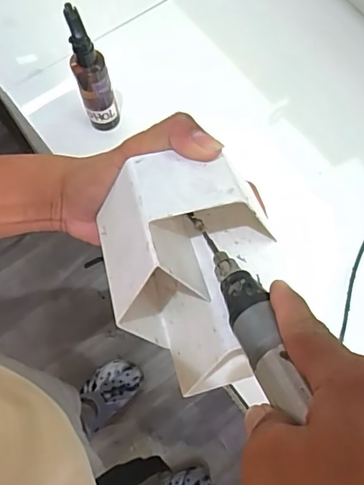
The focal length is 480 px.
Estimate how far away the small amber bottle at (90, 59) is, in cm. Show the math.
Endpoints: (67, 2), (110, 130)
Actual span ≈ 15.6 cm
Span in pixels = √((110 − 67)² + (130 − 2)²) = 135 px
Depth = focal length × actual span / span in pixels = 480 × 15.6 / 135 = 55.5 cm
